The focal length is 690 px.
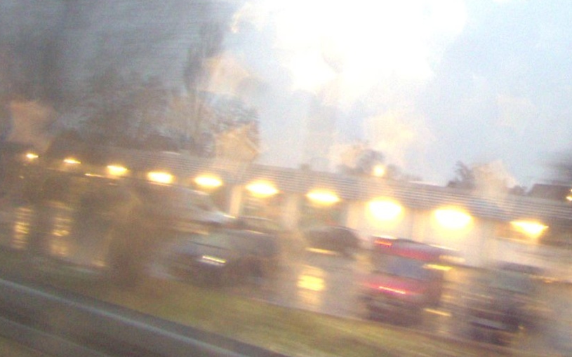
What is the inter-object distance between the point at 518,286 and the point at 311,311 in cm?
492

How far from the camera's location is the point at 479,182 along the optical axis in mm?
42865

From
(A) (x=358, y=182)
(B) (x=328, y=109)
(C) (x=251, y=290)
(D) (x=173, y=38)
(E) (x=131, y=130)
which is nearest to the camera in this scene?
(D) (x=173, y=38)

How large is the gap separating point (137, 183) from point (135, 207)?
1.98 ft

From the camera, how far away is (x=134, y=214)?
58.5 feet

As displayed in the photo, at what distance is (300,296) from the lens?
16058mm

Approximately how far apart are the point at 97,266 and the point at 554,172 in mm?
11098

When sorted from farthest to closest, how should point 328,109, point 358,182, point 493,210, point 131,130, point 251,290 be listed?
point 358,182, point 493,210, point 251,290, point 328,109, point 131,130

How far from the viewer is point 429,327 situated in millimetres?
15995

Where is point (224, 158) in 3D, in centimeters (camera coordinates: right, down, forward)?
(-444, -137, 5397)

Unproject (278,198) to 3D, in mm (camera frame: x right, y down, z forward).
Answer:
(-435, 1408, 51508)

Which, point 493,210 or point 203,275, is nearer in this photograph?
point 203,275

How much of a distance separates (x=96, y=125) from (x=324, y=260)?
2101cm

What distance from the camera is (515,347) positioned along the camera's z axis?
14680 millimetres

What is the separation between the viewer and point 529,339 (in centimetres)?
1475

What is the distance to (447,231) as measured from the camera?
43.8m

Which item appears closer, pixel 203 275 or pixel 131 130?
pixel 131 130

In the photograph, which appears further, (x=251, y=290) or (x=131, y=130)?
(x=251, y=290)

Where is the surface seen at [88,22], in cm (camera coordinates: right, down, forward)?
(-236, -183, 908)

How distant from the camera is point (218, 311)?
1684 centimetres

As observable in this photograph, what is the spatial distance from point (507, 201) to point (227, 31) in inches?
1328

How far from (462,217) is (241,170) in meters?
17.4

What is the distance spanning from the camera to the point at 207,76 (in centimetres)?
1074
